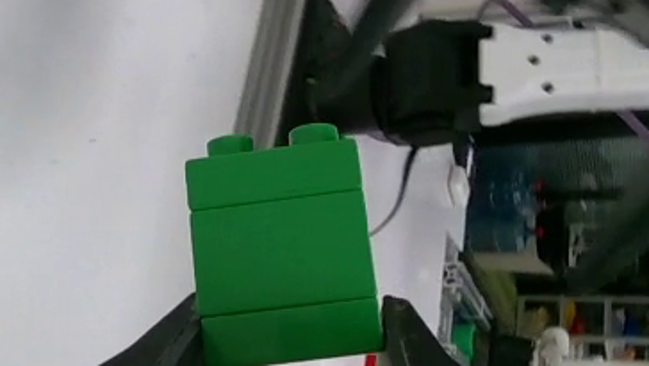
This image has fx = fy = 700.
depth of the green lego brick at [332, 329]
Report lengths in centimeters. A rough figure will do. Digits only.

12

